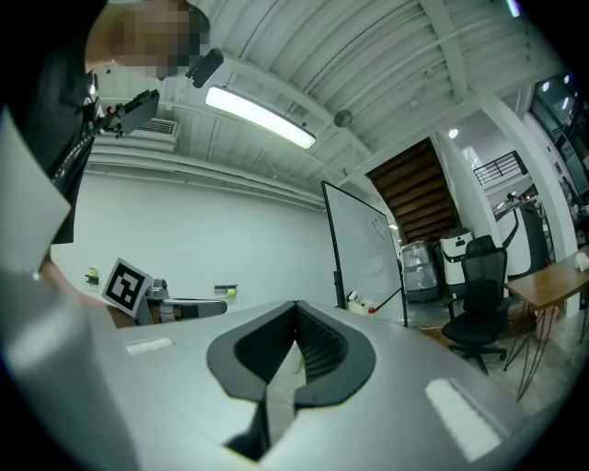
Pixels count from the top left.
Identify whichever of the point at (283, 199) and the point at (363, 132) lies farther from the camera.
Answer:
point at (283, 199)
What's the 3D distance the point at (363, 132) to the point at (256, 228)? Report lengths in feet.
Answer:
7.1
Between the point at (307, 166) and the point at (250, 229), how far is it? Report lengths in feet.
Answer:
4.7
